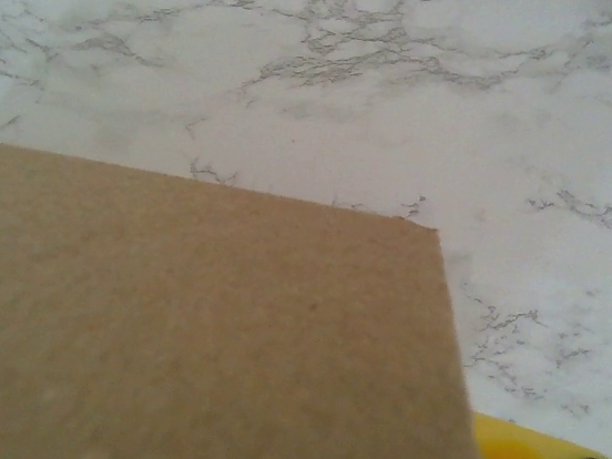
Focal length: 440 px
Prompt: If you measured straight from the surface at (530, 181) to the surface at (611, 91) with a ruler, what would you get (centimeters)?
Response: 8.6 centimeters.

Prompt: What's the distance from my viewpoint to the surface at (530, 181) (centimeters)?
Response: 26.6 centimeters.

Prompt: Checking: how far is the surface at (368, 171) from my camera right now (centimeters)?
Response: 27.4 centimeters.

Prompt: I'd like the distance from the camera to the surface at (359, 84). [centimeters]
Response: 29.1 centimeters.

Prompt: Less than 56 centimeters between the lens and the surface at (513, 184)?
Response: Yep.

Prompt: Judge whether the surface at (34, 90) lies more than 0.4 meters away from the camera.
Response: Nope.

